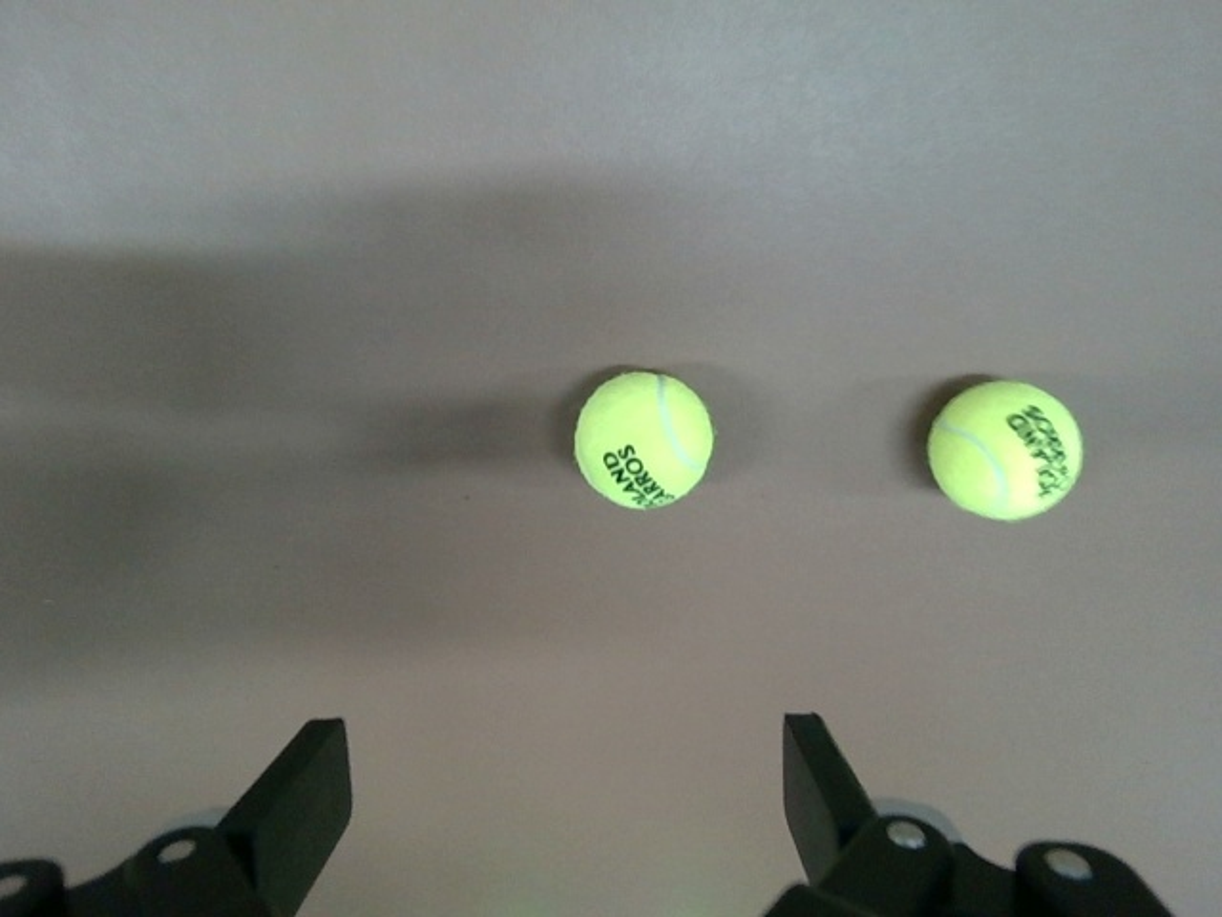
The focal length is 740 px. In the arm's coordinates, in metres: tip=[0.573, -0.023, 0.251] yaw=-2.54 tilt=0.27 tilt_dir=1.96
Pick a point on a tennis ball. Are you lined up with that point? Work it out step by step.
Tennis ball: pixel (642, 440)
Going straight down, the gripper lands at: (612, 433)
Error right in the image ≈ 0.013 m
Error up in the image ≈ -0.002 m
Image right, in the arm's axes = (cos(yaw), sin(yaw)) = (cos(-2.54), sin(-2.54)) = (-0.824, -0.566)
Image up, in the arm's axes = (-sin(yaw), cos(yaw)) = (0.566, -0.824)
Move = error right × image right + error up × image up = 0.013 × (-0.824, -0.566) + (-0.002) × (0.566, -0.824) = (-0.012, -0.006) m
Target = tip + move = (0.573, -0.023) + (-0.012, -0.006) = (0.561, -0.029) m
Length of the move = √((-0.012)² + (-0.006)²) = 0.013 m
Lined up (within 0.02 m)? 0.013 < 0.02, so yes
